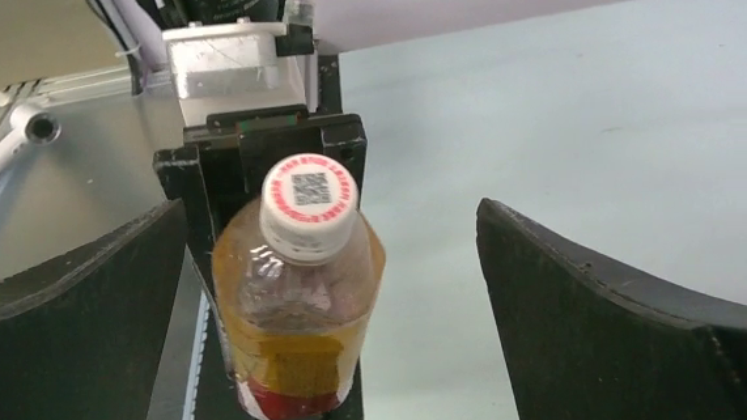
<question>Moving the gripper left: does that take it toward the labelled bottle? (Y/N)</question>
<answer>Y.</answer>
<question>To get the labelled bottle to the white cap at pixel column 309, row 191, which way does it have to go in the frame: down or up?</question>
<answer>Up.</answer>
